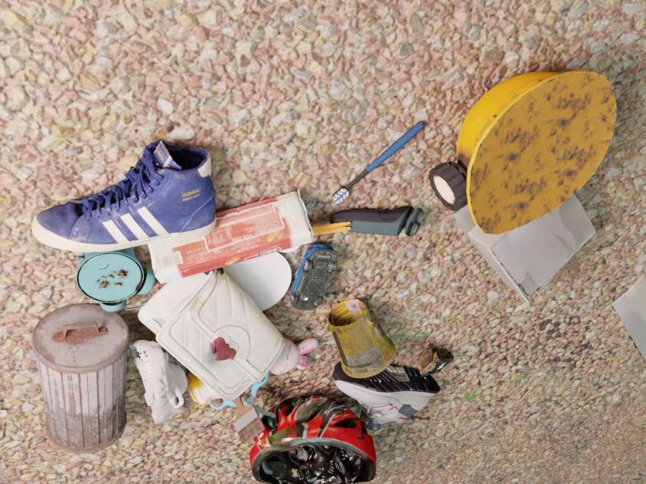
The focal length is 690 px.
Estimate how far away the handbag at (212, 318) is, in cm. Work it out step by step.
Opposite edges: (166, 283), (263, 379)
Real span parallel to the image plane ~ 20.3 cm
Span in pixels = sqrt((263 - 166)**2 + (379 - 283)**2) = 136 px
Distance from the camera = focal length * real span / span in pixels = 690 * 20.3 / 136 = 103.0 cm
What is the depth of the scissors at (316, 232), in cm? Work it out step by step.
Opposite edges: (279, 252), (350, 224)
Real span parallel to the image plane ~ 11.2 cm
Span in pixels = sqrt((350 - 279)**2 + (252 - 224)**2) = 76 px
Distance from the camera = focal length * real span / span in pixels = 690 * 11.2 / 76 = 101.7 cm
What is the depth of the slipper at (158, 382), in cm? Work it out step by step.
Opposite edges: (144, 340), (167, 420)
Real span parallel to the image plane ~ 12.8 cm
Span in pixels = sqrt((167 - 144)**2 + (420 - 340)**2) = 83 px
Distance from the camera = focal length * real span / span in pixels = 690 * 12.8 / 83 = 106.4 cm
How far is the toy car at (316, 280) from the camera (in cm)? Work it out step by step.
Opposite edges: (327, 244), (300, 309)
Real span parallel to the image plane ~ 11.0 cm
Span in pixels = sqrt((327 - 300)**2 + (309 - 244)**2) = 70 px
Distance from the camera = focal length * real span / span in pixels = 690 * 11.0 / 70 = 108.4 cm
